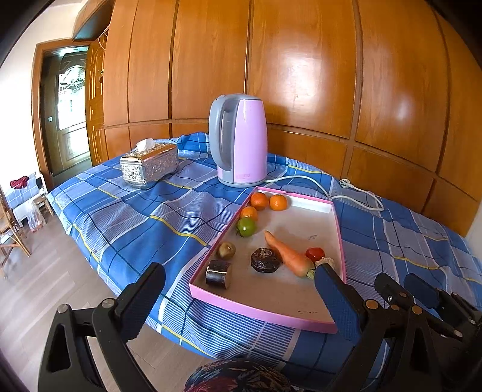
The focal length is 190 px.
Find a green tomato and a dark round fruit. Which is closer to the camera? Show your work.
Green tomato: at (246, 227), depth ≈ 31.1 cm
Dark round fruit: at (266, 260), depth ≈ 24.5 cm
Depths: 24.5 < 31.1
Answer: dark round fruit
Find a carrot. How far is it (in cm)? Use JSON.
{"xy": [289, 255], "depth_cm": 25.5}
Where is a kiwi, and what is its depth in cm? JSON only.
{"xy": [226, 250], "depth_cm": 26.1}
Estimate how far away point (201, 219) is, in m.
0.349
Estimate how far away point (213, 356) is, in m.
0.177
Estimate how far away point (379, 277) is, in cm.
13.0
